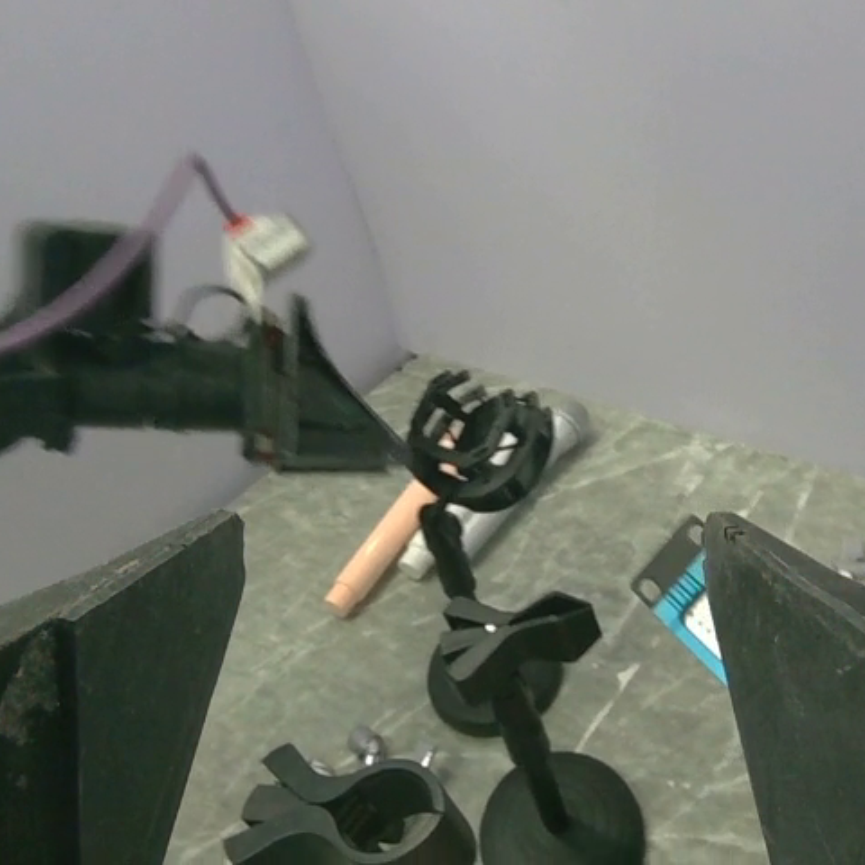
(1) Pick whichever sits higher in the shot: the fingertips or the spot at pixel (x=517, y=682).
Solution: the fingertips
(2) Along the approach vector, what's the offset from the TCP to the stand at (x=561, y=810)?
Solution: 51 millimetres
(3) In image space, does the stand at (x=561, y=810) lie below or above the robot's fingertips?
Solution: below
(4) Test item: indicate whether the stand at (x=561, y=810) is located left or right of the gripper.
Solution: right
